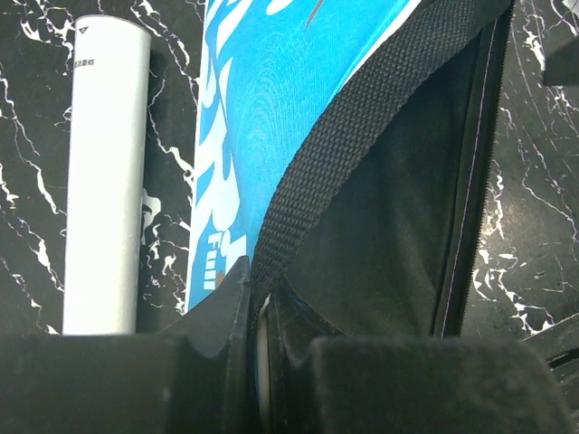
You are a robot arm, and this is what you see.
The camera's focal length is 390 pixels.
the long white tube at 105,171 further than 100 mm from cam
Yep

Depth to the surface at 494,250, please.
~37.9 cm

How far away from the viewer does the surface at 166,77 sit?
~38.6 cm

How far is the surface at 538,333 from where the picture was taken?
~38.1 cm

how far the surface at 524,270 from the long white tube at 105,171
~39.3 cm

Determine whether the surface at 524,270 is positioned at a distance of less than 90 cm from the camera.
Yep

